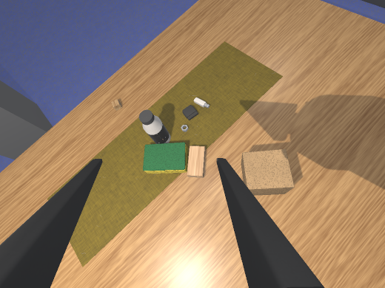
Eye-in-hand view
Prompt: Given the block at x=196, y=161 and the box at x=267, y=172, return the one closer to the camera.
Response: The box is closer to the camera.

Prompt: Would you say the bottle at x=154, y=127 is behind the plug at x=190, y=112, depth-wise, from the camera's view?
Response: no

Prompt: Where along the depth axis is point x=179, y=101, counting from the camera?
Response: Around 0.605m.

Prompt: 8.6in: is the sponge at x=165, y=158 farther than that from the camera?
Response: yes

